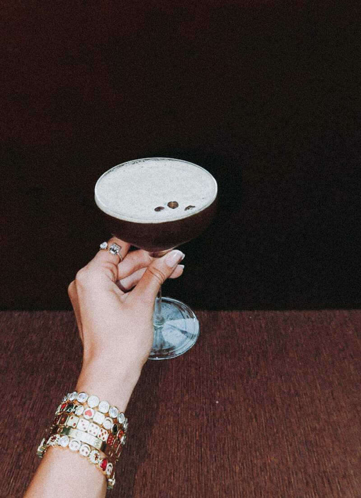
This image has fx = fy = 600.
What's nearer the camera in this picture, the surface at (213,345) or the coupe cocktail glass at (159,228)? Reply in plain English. In the comparison between the surface at (213,345) and the coupe cocktail glass at (159,228), the closer to the camera is the coupe cocktail glass at (159,228).
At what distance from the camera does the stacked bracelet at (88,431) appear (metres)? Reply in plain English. The stacked bracelet at (88,431) lies at roughly 0.410 m from the camera.
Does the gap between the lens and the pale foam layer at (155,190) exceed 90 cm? no
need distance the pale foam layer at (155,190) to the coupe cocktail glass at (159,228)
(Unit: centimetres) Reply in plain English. A straight line from the pale foam layer at (155,190) to the coupe cocktail glass at (159,228) would be 4.9 cm long.
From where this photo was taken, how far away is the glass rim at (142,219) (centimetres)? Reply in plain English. Looking through the camera, the glass rim at (142,219) is about 44.9 cm away.
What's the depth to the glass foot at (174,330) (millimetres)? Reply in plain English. From the viewpoint of this photo, the glass foot at (174,330) is 567 mm away.
